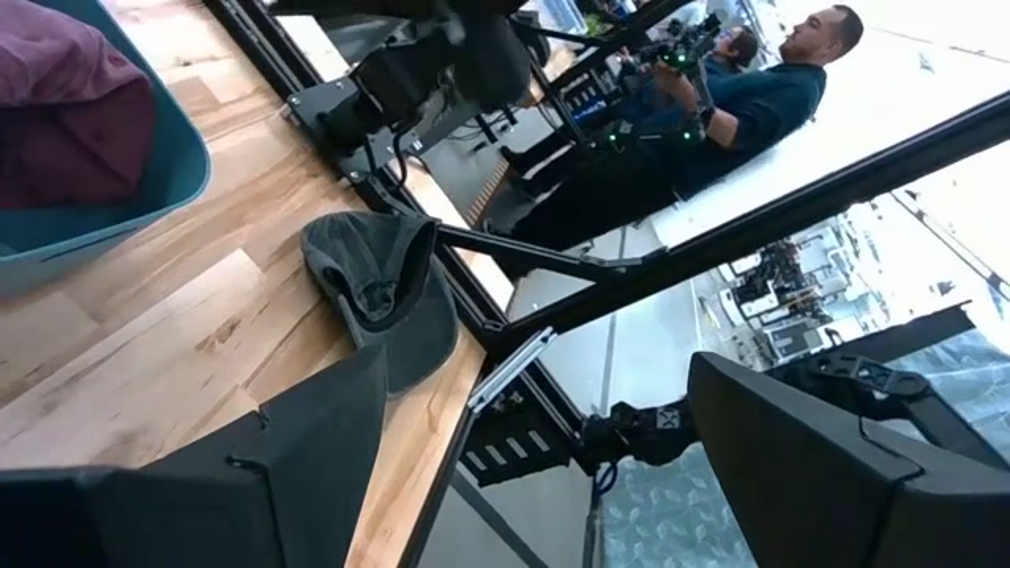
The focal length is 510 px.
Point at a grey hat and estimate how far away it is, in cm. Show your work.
Position in the image: (366, 246)
Edges: (350, 212), (444, 360)
Apparent size = √((444 - 350)² + (360 - 212)²) = 175 px
Actual size ≈ 21.6 cm
Distance = focal length × actual size / apparent size = 510 × 21.6 / 175 = 62.9 cm
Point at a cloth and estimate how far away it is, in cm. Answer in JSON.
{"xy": [74, 92], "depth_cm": 30.2}
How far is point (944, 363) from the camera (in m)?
2.111
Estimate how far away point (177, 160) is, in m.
0.370
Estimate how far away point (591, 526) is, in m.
2.328
